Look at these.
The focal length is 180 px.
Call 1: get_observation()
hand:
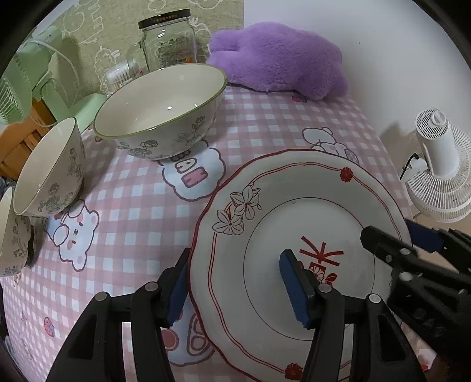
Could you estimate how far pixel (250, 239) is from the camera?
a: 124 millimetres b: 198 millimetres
a
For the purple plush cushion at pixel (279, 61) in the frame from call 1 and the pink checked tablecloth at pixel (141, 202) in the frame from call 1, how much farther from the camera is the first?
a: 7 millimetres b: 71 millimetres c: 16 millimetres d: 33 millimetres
d
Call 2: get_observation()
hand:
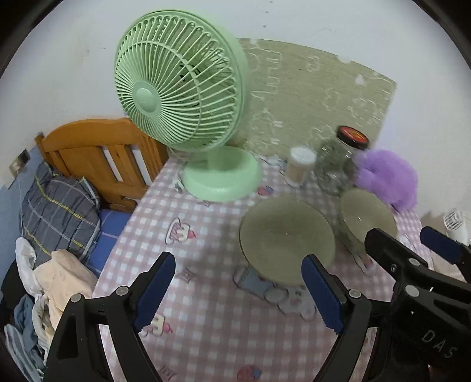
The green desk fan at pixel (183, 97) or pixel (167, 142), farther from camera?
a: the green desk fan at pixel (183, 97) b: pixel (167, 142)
b
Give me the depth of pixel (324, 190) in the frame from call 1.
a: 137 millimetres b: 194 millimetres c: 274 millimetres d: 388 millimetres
a
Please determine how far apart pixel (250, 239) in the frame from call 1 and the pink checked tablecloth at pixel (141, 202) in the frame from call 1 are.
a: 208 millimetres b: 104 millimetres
b
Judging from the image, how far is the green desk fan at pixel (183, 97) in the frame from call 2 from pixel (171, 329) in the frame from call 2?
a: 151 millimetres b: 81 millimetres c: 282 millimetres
c
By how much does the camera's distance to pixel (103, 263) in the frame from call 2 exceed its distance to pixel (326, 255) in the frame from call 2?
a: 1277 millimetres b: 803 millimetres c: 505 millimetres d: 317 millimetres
d
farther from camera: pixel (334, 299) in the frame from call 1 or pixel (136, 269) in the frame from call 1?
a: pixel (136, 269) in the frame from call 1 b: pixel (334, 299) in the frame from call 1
a
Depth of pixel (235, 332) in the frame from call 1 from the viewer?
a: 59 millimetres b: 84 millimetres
b
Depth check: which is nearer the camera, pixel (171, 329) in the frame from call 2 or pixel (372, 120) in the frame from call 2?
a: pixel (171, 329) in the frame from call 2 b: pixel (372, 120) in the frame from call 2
a
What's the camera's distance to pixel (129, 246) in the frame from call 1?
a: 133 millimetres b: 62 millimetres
a
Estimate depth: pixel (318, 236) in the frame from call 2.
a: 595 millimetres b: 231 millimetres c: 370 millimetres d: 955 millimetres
b
